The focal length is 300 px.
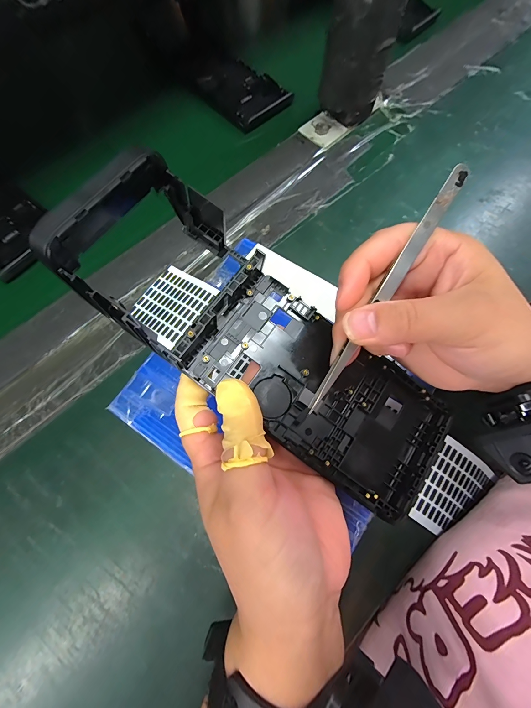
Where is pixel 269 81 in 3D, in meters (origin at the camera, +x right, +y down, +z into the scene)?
(0.005, -0.324, 0.359)

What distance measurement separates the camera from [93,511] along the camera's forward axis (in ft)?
0.713

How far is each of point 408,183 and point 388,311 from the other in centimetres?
26.2

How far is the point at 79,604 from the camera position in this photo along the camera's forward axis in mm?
199

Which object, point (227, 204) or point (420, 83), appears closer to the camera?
point (227, 204)

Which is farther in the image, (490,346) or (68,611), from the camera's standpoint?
(68,611)

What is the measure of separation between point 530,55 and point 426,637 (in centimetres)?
63.3

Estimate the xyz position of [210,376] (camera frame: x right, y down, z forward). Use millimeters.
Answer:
(-30, 12, 164)

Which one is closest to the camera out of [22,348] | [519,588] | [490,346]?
[490,346]

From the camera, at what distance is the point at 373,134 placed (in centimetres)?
33.7

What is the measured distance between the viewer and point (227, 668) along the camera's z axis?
5.10 inches

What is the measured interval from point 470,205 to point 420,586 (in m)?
0.339

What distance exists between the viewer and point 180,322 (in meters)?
0.251

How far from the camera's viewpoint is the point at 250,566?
0.392 feet

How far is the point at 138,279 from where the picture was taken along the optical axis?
0.275m

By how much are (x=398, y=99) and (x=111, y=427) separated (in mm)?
470

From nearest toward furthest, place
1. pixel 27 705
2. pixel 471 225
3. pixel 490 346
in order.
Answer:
pixel 490 346
pixel 27 705
pixel 471 225

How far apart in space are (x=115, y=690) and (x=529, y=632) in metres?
0.232

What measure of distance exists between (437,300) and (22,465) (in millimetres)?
292

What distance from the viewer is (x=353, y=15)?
9.86 inches

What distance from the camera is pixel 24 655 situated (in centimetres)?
19.1

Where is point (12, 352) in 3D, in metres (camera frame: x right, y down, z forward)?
(-0.212, -0.001, 0.253)

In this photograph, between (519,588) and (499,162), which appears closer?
(519,588)
